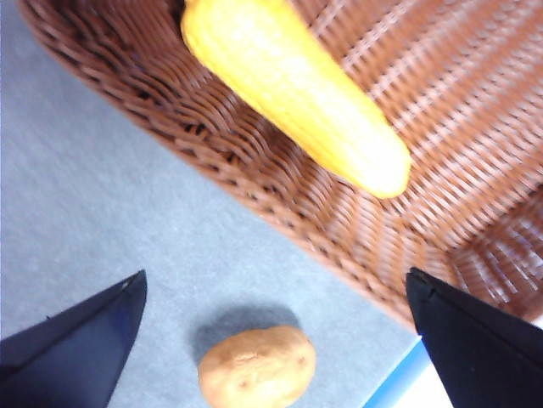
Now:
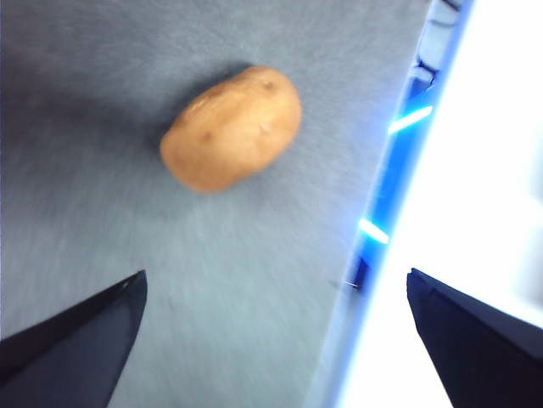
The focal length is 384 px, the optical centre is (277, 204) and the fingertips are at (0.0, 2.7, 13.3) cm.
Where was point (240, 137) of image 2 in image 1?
[266, 396]
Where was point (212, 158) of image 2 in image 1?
[240, 402]
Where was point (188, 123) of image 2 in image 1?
[233, 368]
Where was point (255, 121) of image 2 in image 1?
[282, 387]
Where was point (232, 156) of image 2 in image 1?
[254, 406]
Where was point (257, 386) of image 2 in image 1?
out of view
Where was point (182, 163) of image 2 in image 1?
[217, 396]
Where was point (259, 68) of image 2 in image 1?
[299, 337]
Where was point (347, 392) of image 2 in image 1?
out of view
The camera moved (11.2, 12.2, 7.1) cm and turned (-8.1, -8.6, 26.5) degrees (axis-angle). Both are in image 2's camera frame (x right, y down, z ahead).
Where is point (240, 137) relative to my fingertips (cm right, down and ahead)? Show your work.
In image 1: (266, 396)
Lens distortion: small
With the camera's turn undone = (266, 396) rotated by (8.1, 8.6, -26.5) degrees = (393, 310)
Shift in y = 310 - 137 = 173 px
Pixels from centre = 310 - 204 = 106 px
Depth = (focal length · move down - pixels from centre · move ahead) / shift = (384 · 12.2 - 106 · 7.1) / 173 = (4684.8 - 752.6) / 173 = 3932.2 / 173 = 22.7 cm
Right of the camera = (x - centre x) · depth / focal length = (240 - 277) · 22.7 / 384 = -2.2 cm
Down from the camera = (y - centre y) · depth / focal length = (137 - 204) · 22.7 / 384 = -4.0 cm
Offset = (right, down, depth) - fingertips = (-2.2, -4.0, 22.7) - (0.0, 2.7, 13.3) = (-2.2, -6.7, 9.4) cm
Between the fingers? no
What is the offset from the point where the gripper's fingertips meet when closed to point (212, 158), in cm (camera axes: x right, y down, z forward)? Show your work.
In image 1: (240, 402)
Lens distortion: small
With the camera's turn undone = (240, 402) rotated by (8.1, 8.6, -26.5) degrees = (372, 324)
Shift in y = 324 - 158 = 166 px
Pixels from centre = 324 - 204 = 120 px
Depth = (focal length · move down - pixels from centre · move ahead) / shift = (384 · 12.2 - 120 · 7.1) / 166 = (4684.8 - 852) / 166 = 3832.8 / 166 = 23.1 cm
Right of the camera = (x - centre x) · depth / focal length = (212 - 277) · 23.1 / 384 = -3.9 cm
Down from the camera = (y - centre y) · depth / focal length = (158 - 204) · 23.1 / 384 = -2.8 cm
Offset = (right, down, depth) - fingertips = (-3.9, -2.8, 23.1) - (0.0, 2.7, 13.3) = (-3.9, -5.5, 9.8) cm
Between the fingers? no
